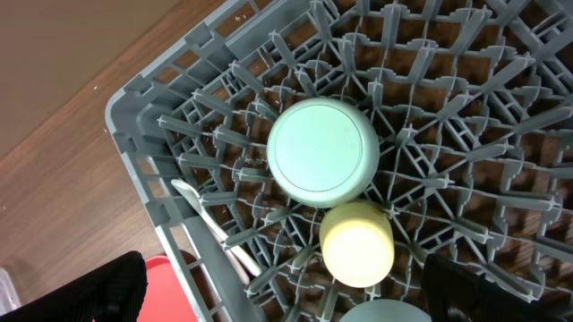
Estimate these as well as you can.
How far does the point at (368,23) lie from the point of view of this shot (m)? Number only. 0.358
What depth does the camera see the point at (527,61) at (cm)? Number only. 23.9
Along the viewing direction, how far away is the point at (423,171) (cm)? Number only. 32.4
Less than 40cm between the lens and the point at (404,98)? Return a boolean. true
